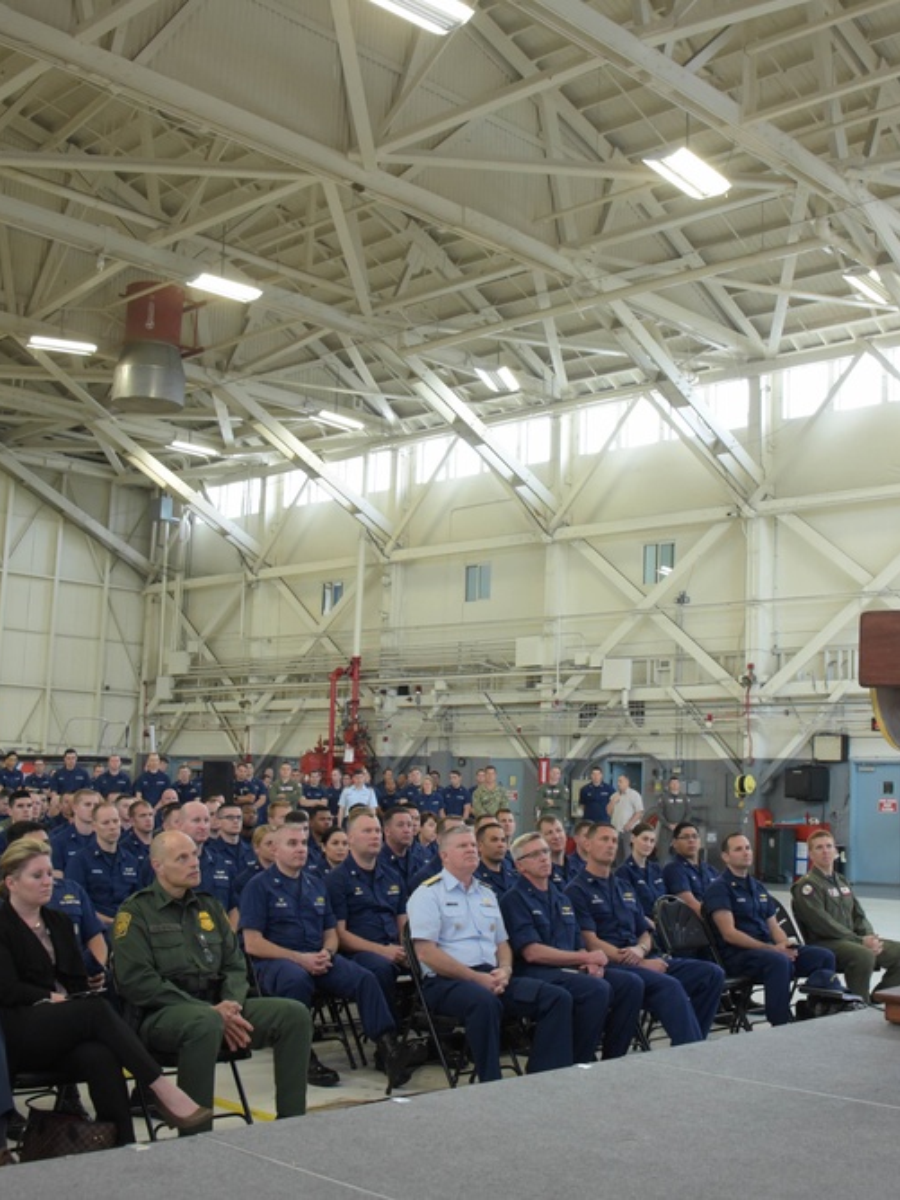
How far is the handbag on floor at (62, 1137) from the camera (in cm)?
415.2
